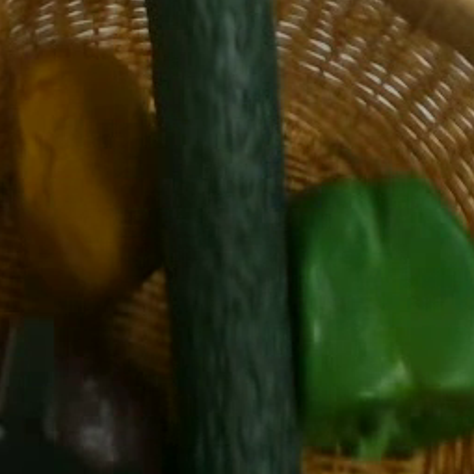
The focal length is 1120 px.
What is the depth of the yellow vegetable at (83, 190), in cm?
38.7
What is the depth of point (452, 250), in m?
0.335
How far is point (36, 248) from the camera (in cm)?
35.7
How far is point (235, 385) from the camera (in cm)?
30.7
